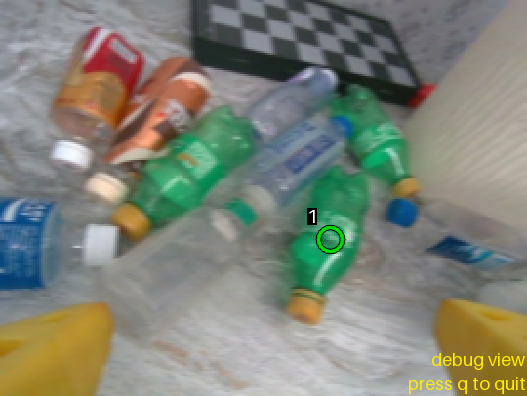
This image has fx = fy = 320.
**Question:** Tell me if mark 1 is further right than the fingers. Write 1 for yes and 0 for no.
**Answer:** 1

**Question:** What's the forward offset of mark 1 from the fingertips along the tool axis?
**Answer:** 0.168 meters.

